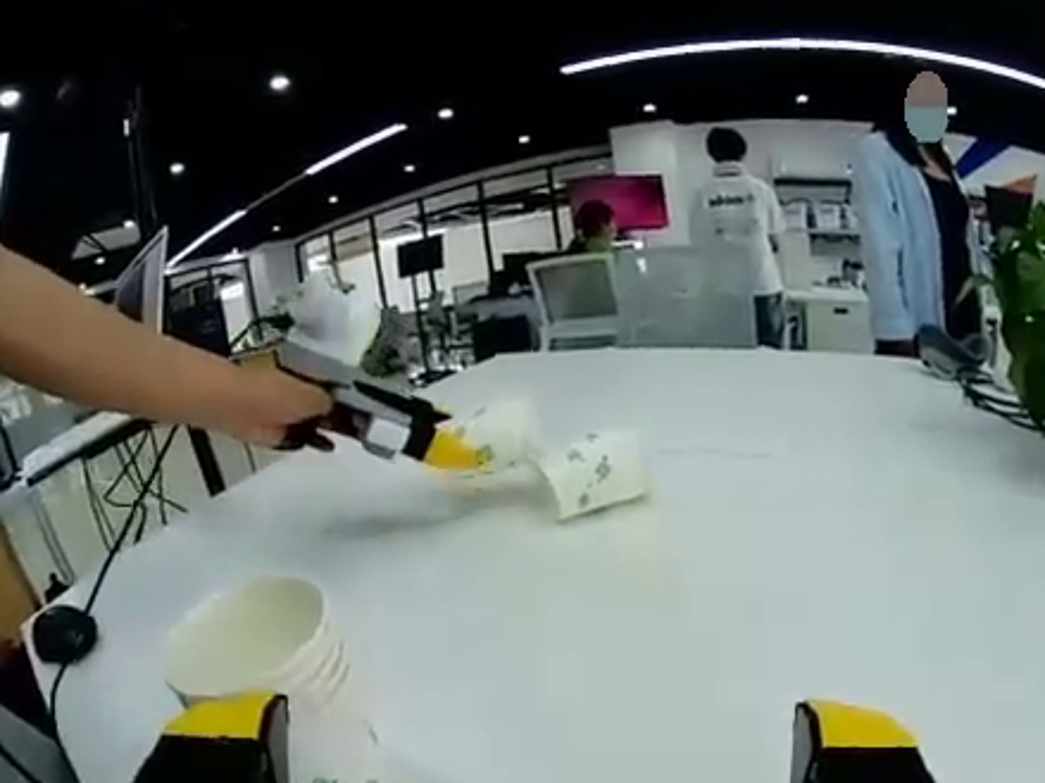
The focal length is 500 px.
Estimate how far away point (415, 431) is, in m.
0.39
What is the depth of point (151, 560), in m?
0.45
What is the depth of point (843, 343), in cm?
229.2
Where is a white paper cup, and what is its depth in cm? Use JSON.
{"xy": [598, 472], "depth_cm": 40.9}
